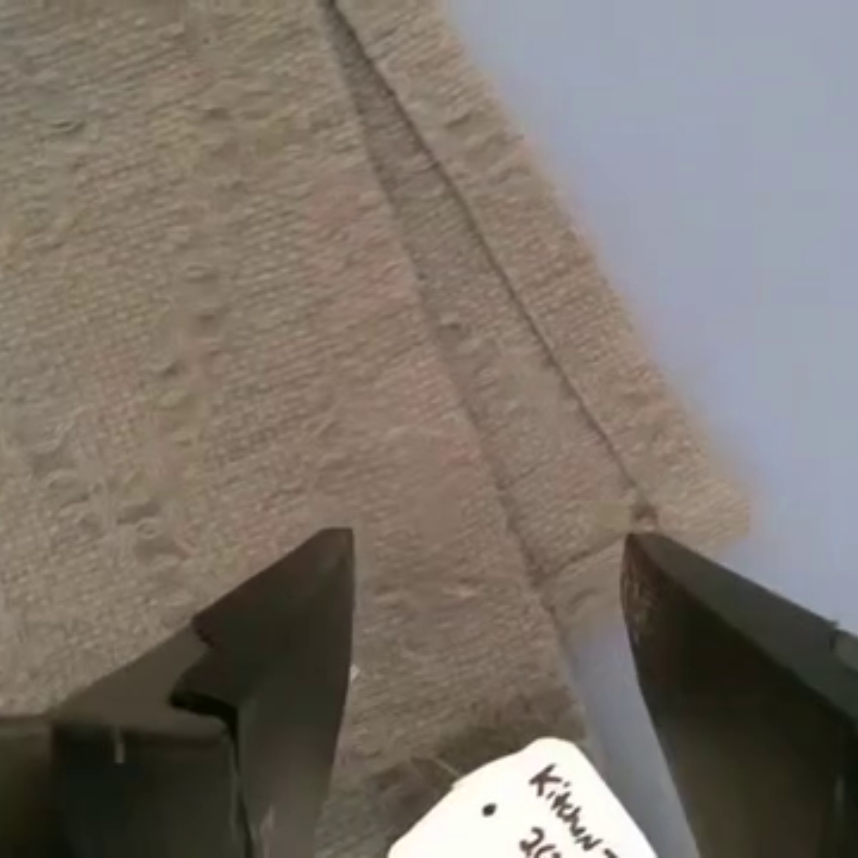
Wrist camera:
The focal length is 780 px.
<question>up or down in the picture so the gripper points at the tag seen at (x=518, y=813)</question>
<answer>Down.</answer>
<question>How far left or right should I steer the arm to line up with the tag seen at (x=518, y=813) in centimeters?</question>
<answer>0.5 centimetres right.</answer>
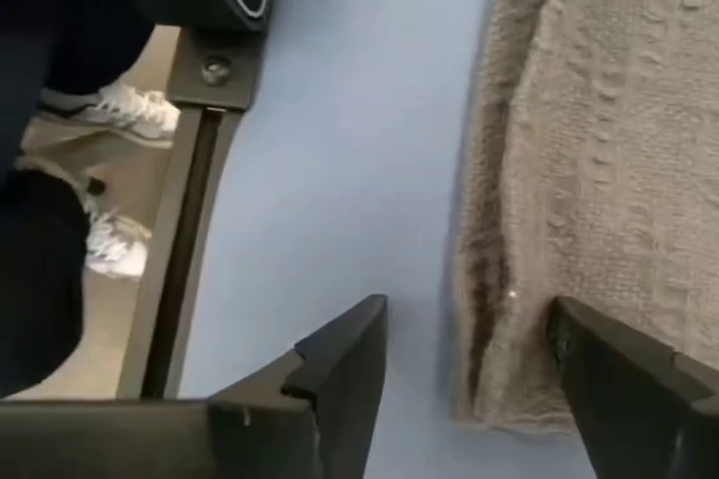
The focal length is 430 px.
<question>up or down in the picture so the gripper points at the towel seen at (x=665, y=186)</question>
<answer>Up.</answer>
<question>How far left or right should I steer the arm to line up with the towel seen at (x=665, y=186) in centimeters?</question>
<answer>5.8 centimetres right.</answer>
